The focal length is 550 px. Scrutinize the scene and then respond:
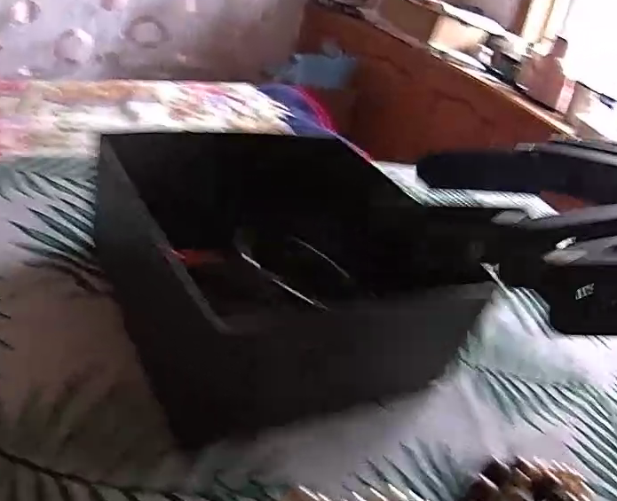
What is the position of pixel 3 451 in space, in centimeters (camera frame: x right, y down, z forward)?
(-9.4, 6.1, 14.1)

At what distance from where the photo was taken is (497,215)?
15.5 centimetres

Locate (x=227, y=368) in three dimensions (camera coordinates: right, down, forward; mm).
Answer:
(-22, 32, 145)

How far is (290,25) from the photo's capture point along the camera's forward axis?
2.199 metres

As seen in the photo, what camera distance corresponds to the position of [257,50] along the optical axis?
86.20 inches

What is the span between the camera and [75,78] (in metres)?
1.879

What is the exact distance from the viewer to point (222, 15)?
2021 mm

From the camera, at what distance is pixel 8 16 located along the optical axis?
1607 mm

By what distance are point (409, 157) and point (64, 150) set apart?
120.7 centimetres

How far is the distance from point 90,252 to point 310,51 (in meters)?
2.141

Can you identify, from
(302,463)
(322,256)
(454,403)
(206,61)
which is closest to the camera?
(302,463)

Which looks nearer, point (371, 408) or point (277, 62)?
point (371, 408)

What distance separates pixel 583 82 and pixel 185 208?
1.667 metres

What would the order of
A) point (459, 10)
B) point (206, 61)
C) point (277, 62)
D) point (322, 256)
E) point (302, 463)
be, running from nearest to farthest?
1. point (302, 463)
2. point (322, 256)
3. point (459, 10)
4. point (206, 61)
5. point (277, 62)

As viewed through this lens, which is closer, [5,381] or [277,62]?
[5,381]

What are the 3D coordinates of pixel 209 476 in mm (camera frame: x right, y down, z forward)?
(-30, 72, 160)

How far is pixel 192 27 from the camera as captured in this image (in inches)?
78.27

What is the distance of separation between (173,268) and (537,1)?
211.9 cm

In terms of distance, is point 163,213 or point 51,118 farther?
point 51,118

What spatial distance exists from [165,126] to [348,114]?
3.290 ft

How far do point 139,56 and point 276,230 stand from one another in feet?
6.391

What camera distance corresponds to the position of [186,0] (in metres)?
1.918

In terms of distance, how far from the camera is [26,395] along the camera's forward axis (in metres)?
0.162
